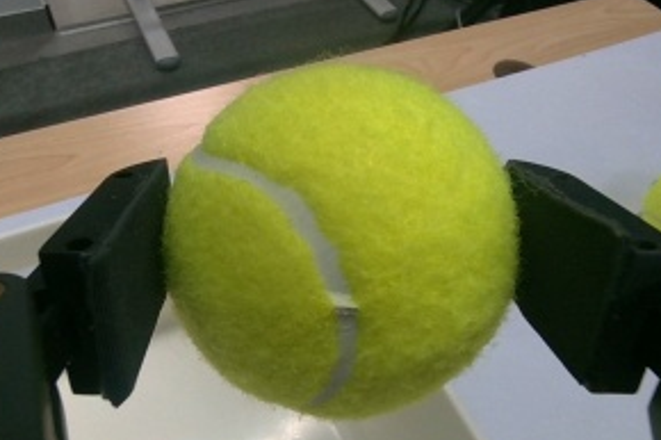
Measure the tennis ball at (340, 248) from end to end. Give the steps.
True span ≈ 5.4 cm
Opposite edges: (340, 64), (340, 416)
Apparent span = 416 − 64 = 352 px
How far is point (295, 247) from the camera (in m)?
0.06
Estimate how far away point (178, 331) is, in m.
0.27
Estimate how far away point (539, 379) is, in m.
0.27
